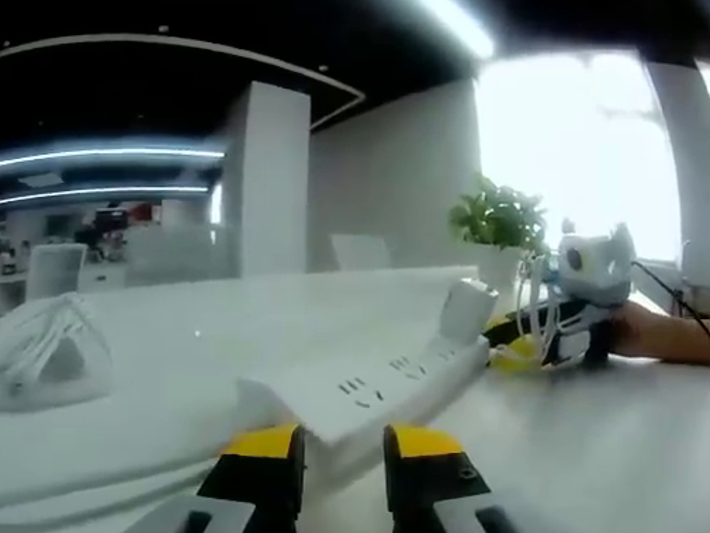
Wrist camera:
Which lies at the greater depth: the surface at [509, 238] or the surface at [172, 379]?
The surface at [509, 238]

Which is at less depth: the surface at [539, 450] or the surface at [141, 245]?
The surface at [539, 450]

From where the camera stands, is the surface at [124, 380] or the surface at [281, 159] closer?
The surface at [124, 380]

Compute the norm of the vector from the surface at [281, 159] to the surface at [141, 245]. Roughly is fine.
202 cm

